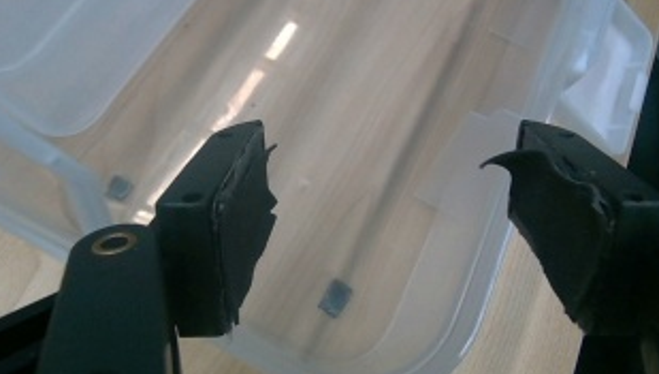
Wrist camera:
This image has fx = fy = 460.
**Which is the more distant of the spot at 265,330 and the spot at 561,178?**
spot at 265,330

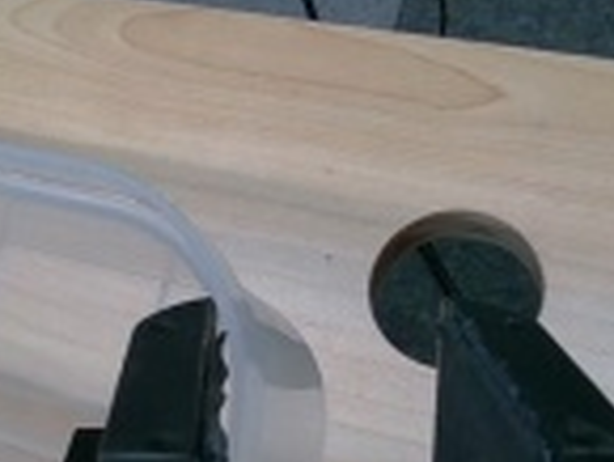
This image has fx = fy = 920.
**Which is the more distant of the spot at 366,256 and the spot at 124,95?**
spot at 124,95

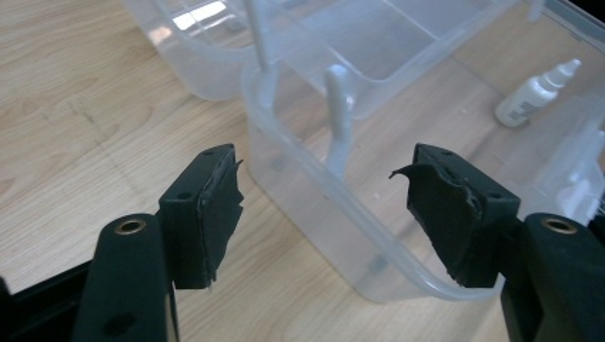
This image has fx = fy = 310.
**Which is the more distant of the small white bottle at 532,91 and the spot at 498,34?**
spot at 498,34

